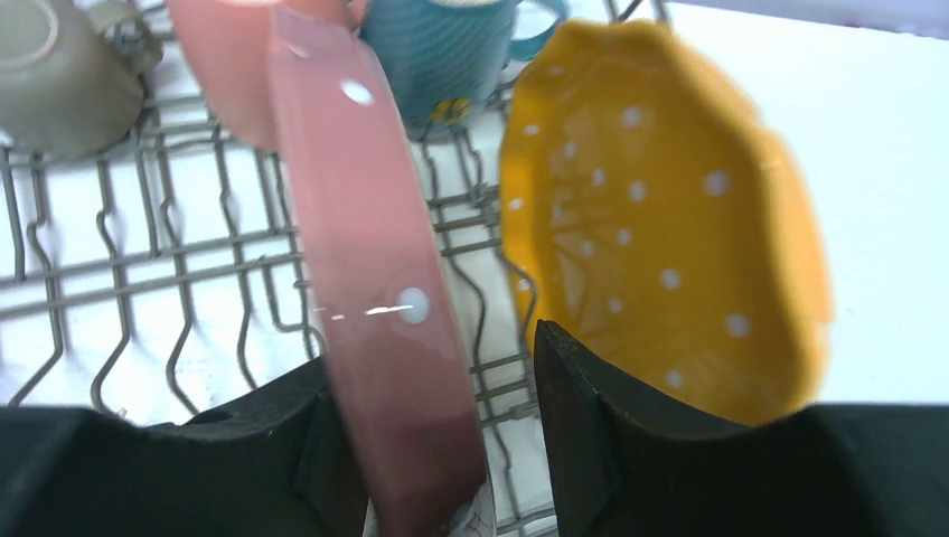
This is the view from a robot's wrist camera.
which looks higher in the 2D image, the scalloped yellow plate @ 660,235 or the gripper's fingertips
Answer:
The scalloped yellow plate @ 660,235
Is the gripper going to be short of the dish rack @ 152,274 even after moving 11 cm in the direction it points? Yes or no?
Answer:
No
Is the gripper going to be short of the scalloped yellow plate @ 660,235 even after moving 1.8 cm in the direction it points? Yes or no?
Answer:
Yes
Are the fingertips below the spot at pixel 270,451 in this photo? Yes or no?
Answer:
No
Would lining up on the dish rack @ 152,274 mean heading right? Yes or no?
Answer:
No
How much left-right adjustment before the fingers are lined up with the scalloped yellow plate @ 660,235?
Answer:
Right 7.1 cm
